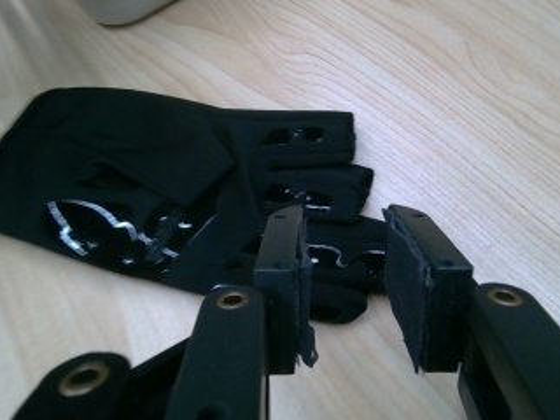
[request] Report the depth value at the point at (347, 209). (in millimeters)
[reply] The point at (347, 209) sits about 165mm away.
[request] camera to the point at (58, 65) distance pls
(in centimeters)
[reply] Estimated at 25.4cm.
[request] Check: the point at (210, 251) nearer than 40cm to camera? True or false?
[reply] true
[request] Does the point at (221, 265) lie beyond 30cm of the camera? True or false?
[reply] false
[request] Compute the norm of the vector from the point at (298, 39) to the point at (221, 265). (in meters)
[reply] They're about 0.147m apart.
